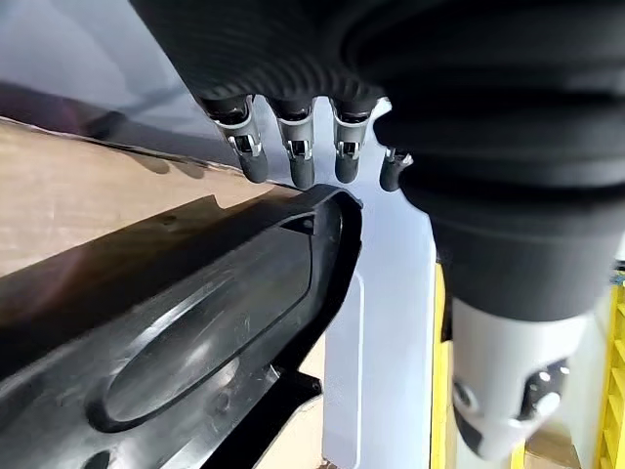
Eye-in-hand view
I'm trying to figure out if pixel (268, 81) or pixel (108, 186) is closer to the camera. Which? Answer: Pixel (268, 81).
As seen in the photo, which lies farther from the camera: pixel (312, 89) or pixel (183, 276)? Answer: Pixel (183, 276).
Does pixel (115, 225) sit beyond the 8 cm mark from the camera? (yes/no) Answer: Yes.
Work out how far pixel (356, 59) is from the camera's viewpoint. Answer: 5.8 cm.
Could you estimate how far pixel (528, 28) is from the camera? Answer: 4.0 cm.
